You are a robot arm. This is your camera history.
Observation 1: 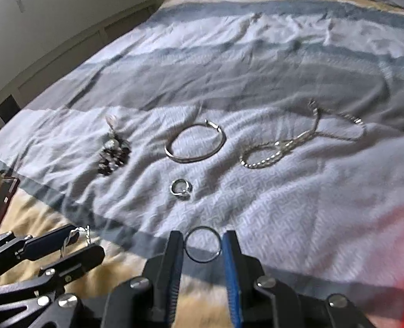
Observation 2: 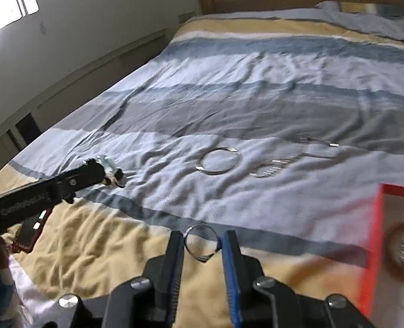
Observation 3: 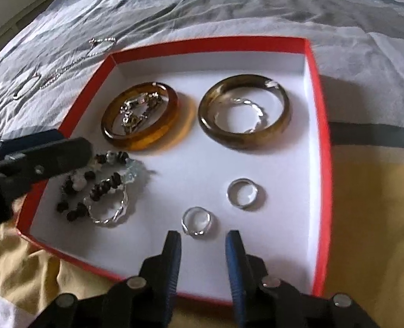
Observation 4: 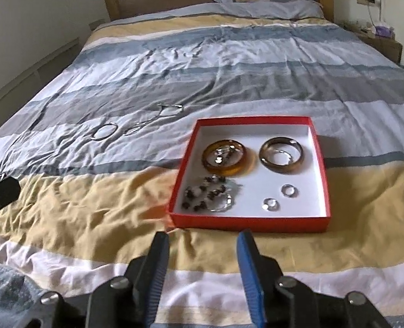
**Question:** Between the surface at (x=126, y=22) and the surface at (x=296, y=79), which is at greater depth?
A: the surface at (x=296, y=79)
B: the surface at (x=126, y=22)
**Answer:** B

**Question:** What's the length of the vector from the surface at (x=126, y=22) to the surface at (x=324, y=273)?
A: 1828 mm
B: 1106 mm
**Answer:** A

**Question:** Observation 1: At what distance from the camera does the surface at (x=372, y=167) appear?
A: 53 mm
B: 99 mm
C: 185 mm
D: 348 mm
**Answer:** C

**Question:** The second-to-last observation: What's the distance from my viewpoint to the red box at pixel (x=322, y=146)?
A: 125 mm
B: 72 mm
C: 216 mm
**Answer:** A

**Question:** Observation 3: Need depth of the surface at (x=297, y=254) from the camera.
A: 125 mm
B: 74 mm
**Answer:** A

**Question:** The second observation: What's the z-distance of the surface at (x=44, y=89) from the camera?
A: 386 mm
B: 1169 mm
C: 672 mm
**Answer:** B

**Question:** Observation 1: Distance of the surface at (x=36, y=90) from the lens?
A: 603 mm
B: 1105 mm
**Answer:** B

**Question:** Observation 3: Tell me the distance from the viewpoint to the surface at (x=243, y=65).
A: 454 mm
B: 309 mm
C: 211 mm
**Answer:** C

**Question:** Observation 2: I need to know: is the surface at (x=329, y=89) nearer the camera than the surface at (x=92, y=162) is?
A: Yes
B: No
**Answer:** B

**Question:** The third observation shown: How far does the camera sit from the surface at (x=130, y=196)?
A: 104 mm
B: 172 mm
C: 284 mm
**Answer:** B

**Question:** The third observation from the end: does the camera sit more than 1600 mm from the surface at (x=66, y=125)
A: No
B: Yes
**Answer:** A

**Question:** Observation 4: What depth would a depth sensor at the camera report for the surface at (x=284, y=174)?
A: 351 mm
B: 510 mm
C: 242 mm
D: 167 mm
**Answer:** A

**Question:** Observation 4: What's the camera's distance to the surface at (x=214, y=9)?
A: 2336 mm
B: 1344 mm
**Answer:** B

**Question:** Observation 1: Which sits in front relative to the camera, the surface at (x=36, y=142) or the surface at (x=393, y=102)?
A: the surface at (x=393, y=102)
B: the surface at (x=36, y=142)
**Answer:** A

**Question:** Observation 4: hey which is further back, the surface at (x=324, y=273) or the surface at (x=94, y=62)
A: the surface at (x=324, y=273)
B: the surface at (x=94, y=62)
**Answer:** B

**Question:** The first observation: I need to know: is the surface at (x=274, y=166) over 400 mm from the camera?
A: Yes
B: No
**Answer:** B

